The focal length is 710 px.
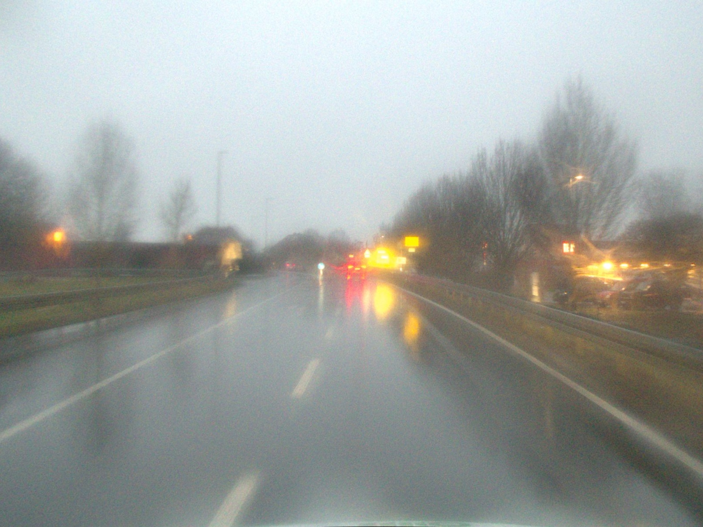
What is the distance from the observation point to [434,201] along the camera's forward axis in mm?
44022

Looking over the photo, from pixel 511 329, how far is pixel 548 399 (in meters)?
2.58

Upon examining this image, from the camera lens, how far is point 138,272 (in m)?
57.2

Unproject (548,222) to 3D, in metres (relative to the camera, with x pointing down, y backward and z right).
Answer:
(-1.21, -21.94, 6.15)

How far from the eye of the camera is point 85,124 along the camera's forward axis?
30.7 meters

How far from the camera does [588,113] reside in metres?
22.4

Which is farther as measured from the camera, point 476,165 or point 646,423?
point 476,165

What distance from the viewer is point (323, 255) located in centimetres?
6966

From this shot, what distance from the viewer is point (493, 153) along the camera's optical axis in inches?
1318

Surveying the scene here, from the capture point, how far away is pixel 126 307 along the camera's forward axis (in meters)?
24.9

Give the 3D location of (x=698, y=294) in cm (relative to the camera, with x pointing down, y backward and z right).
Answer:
(51, -1202, 598)

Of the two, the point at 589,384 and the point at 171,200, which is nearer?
the point at 589,384

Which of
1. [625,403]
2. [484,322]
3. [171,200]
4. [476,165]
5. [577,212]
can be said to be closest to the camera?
[625,403]

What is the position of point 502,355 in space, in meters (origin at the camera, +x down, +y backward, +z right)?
(1.65, -13.23, 2.83)

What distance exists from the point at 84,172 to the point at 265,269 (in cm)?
4659

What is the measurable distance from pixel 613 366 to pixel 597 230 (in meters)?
12.8

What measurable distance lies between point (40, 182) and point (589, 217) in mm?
41991

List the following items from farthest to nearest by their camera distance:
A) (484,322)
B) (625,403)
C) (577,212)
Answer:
(577,212) > (484,322) > (625,403)

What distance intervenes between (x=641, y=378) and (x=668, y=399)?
143 centimetres

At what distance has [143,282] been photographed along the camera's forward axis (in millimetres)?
55139

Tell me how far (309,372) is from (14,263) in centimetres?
6349

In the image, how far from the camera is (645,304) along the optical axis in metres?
40.6

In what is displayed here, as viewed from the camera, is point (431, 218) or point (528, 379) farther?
point (431, 218)
